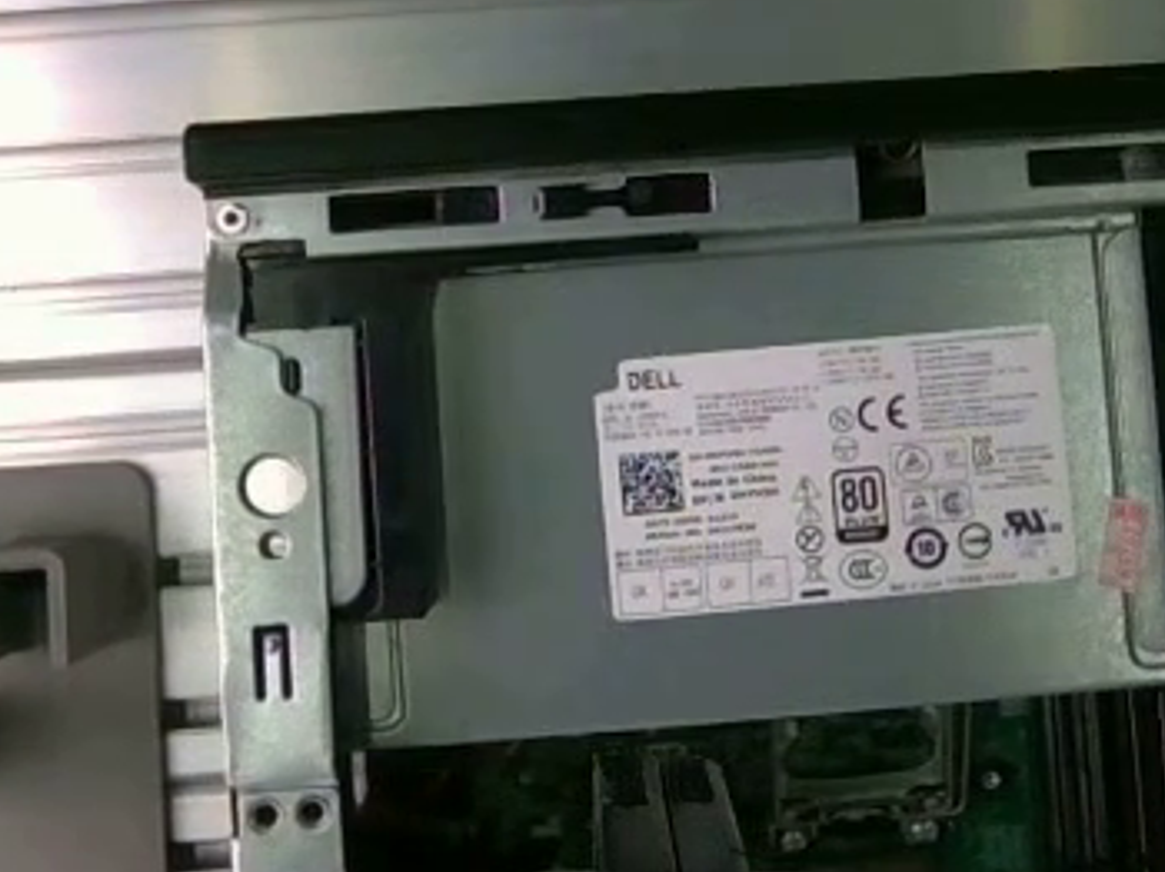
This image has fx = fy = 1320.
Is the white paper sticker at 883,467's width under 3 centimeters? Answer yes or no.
No.

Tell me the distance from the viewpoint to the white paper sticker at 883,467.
Depth: 8.5 inches.

